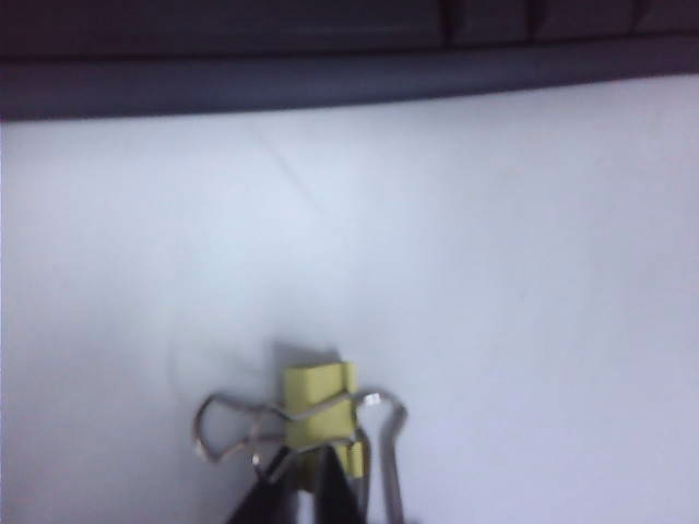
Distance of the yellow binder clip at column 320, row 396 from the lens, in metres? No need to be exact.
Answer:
0.11 m
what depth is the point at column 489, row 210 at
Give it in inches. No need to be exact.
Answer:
5 in
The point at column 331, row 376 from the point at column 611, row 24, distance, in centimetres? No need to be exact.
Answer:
11 cm
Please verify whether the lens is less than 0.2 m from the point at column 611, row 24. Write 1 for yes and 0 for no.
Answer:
1
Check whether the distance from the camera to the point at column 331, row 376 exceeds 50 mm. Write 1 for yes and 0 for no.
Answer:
1
